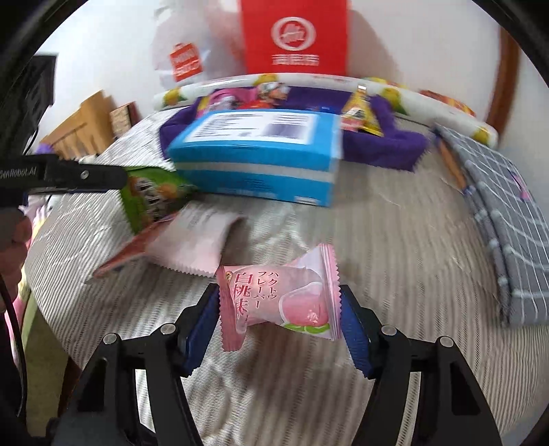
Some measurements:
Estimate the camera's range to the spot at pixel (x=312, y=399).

98 mm

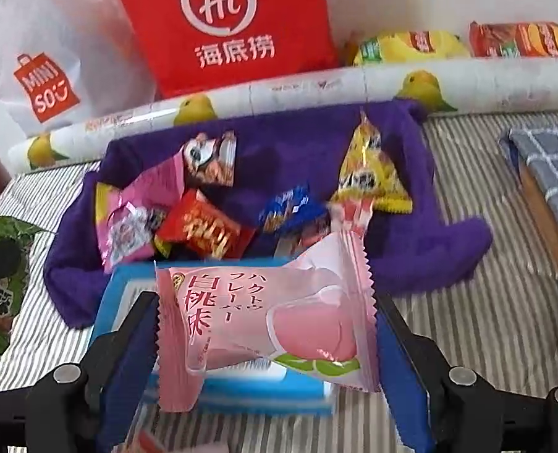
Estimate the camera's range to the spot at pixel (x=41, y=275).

350 mm

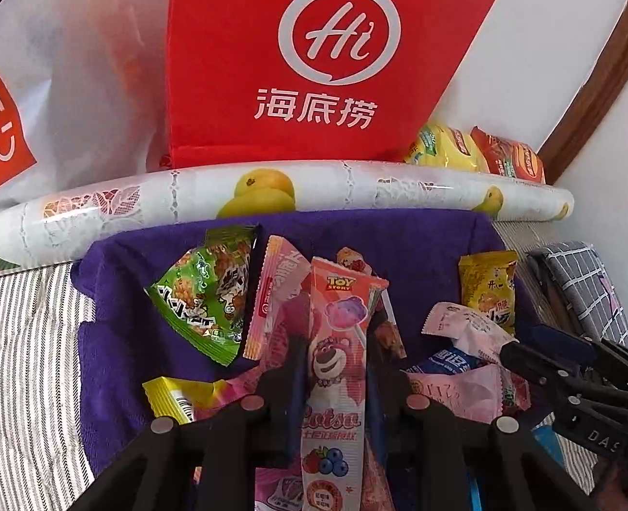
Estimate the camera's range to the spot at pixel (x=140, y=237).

168 mm

